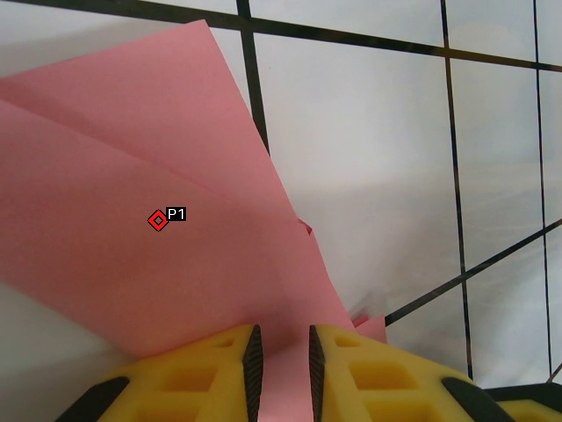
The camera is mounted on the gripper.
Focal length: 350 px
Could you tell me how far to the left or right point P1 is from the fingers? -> Around 29 mm left.
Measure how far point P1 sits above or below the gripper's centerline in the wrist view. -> Roughly 36 mm up.
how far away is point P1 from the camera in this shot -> About 79 mm from the camera.
